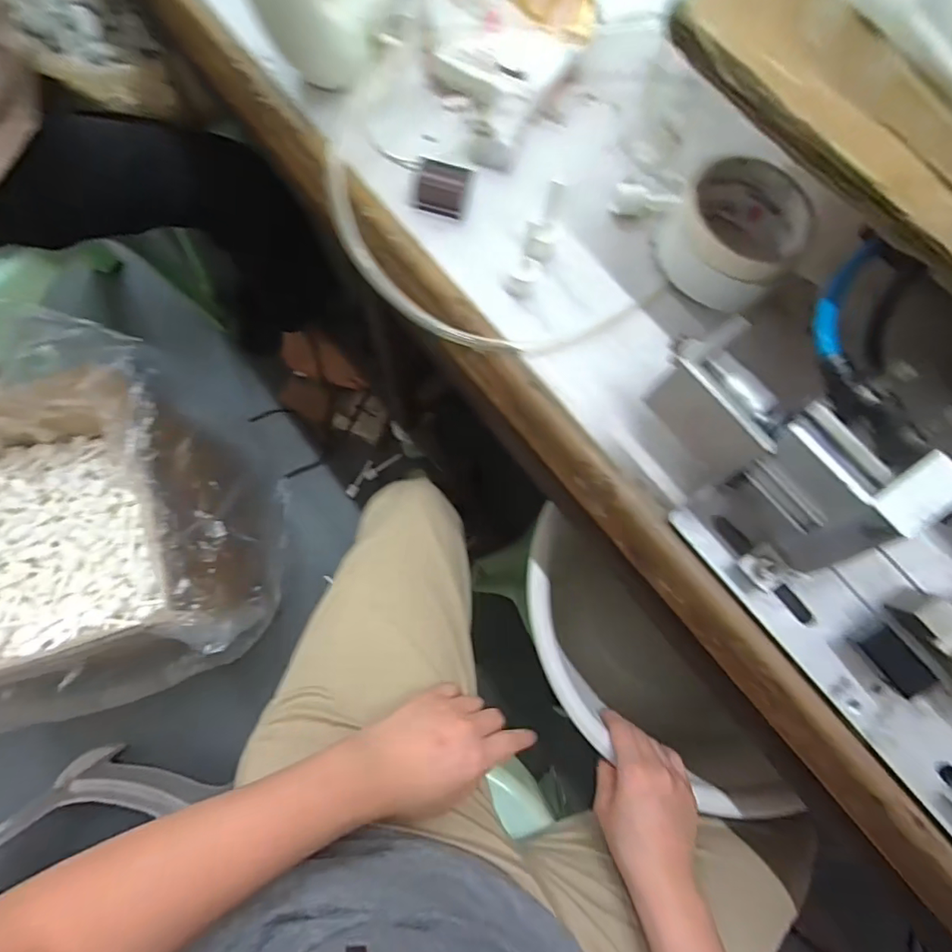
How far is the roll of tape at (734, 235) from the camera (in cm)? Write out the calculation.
Opposite edges: (780, 168), (686, 297)
Real size ≈ 10.9 cm
Size in pixels = √((780 - 686)² + (297 - 168)²) = 160 px
Focal length ≈ 520 px
Depth = focal length × real size / size in pixels = 520 × 10.9 / 160 = 35.4 cm
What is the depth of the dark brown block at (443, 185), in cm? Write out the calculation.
Opposite edges: (415, 182), (467, 195)
Real size ≈ 3.8 cm
Size in pixels = √((467 - 415)² + (195 - 182)²) = 54 px
Depth = focal length × real size / size in pixels = 520 × 3.8 / 54 = 36.6 cm
